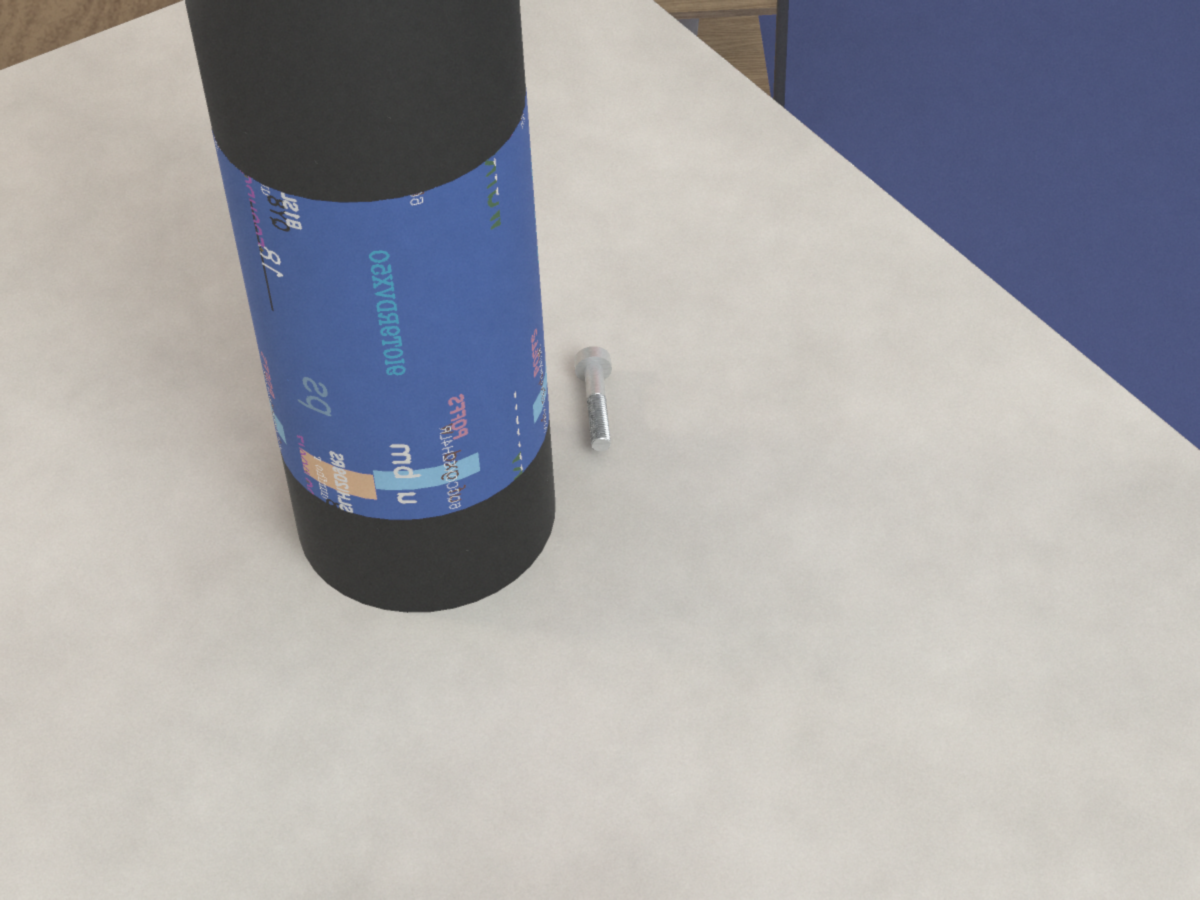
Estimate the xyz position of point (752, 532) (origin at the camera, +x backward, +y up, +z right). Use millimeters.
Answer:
(-596, -24, 44)

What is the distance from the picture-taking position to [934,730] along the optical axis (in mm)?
547

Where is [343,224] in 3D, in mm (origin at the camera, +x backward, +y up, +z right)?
(-475, 52, -59)

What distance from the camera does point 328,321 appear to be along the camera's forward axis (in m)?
0.50

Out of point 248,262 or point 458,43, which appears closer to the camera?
point 458,43

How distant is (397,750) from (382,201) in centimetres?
15.7

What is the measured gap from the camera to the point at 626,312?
66.1 centimetres

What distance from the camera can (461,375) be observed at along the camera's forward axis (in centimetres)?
51.8

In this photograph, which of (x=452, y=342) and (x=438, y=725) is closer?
(x=452, y=342)

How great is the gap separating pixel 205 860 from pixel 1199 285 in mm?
1516

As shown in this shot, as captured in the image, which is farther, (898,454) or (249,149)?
(898,454)

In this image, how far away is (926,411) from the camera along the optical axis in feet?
2.06

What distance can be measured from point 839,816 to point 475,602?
0.12 meters

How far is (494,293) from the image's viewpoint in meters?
0.51

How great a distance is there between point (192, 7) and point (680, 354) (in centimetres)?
23.2

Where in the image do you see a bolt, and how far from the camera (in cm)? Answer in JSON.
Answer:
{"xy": [594, 377], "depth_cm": 62.9}

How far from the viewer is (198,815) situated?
53.6 centimetres

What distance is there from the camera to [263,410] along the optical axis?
2.087 feet
